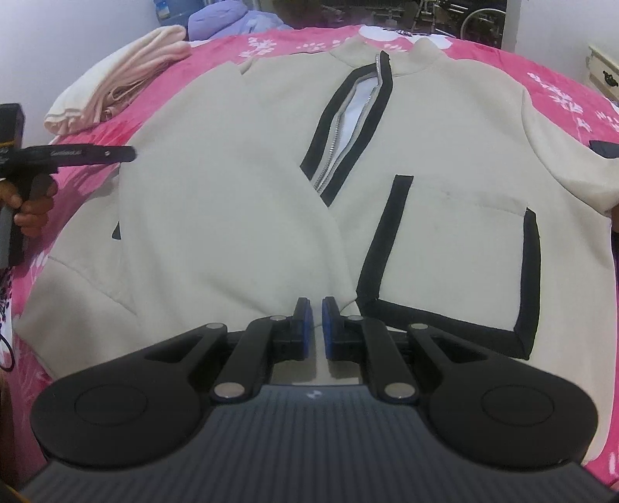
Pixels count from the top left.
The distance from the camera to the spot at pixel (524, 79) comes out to 12.9 inches.
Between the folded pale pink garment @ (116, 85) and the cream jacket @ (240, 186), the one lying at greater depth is the folded pale pink garment.
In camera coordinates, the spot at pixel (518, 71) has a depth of 13.7 inches.
